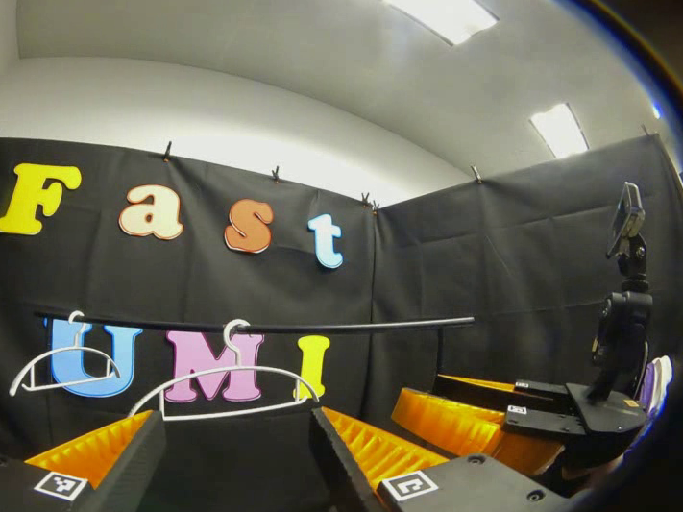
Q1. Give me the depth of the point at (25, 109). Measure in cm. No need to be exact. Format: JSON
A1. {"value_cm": 92}

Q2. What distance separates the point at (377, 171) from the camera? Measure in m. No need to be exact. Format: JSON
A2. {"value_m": 2.40}

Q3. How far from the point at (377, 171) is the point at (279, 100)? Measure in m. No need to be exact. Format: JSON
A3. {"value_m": 1.02}

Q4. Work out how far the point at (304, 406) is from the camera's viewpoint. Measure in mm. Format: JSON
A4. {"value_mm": 1055}

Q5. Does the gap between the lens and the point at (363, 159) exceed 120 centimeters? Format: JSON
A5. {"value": true}

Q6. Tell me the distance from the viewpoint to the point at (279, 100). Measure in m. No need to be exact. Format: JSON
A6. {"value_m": 2.19}

